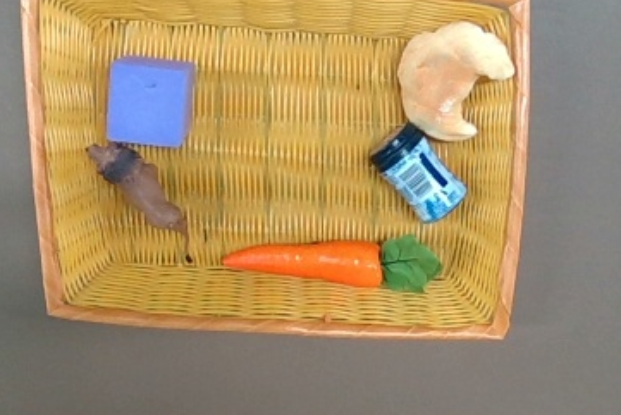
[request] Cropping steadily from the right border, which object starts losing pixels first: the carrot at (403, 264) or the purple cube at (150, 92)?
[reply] the carrot
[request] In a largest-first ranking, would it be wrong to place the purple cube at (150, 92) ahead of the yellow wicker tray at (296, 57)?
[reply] yes
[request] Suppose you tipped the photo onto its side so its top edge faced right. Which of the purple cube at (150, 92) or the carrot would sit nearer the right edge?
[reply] the purple cube
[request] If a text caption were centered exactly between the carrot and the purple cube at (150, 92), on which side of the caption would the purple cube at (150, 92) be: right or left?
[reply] left
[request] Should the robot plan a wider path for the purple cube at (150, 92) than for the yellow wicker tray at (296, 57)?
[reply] no
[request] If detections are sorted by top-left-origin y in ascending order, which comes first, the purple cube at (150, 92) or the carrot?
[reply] the purple cube
